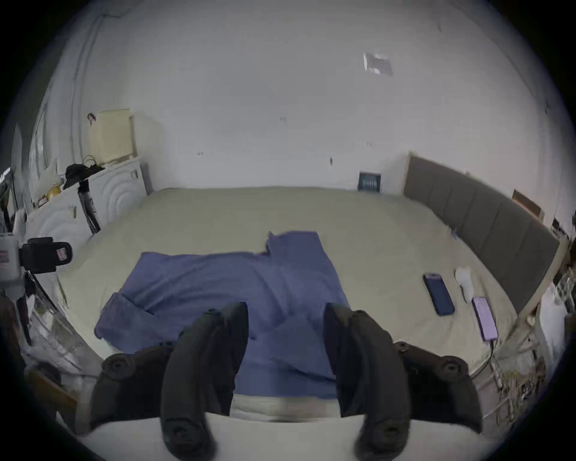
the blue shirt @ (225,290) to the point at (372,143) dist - 1246 millimetres.
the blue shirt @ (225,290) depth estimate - 379 millimetres.
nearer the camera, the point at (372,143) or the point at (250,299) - The point at (250,299).
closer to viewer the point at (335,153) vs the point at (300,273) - The point at (300,273).
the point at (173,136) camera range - 1028 millimetres.
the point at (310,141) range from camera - 1050 millimetres.
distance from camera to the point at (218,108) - 934 millimetres.
